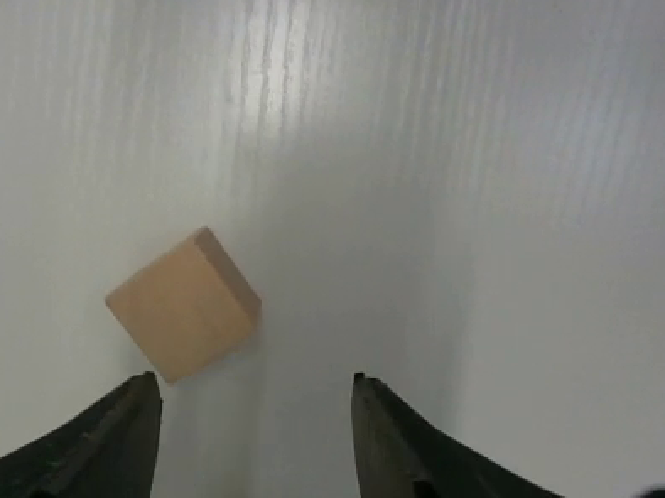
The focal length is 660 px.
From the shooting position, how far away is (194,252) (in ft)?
0.56

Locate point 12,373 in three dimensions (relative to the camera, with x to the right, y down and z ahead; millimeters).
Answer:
(-101, 39, 199)

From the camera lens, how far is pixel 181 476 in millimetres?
207

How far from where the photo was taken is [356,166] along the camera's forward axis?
196 millimetres

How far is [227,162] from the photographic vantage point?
194mm

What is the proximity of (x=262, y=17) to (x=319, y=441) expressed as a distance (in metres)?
0.13

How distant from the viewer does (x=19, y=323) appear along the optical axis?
7.75 inches

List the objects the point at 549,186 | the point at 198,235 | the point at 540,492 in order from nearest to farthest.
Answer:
1. the point at 540,492
2. the point at 198,235
3. the point at 549,186

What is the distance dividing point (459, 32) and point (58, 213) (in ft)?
0.41

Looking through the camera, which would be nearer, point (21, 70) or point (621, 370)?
point (21, 70)

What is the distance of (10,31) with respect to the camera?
0.608ft

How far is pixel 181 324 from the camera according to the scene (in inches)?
6.72

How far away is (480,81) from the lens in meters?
0.19

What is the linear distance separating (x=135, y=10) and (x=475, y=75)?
97mm

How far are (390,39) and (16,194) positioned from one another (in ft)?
0.39

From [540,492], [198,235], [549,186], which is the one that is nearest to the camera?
[540,492]

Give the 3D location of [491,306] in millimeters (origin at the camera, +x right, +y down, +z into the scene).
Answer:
(48, 18, 204)

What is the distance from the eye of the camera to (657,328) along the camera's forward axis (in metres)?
0.21

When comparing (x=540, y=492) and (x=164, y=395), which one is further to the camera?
(x=164, y=395)

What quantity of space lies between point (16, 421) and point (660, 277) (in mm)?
205

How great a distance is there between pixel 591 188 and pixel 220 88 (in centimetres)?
11.1

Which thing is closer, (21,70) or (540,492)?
(540,492)

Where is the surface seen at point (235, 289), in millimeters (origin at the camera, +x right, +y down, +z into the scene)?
(-26, 11, 176)
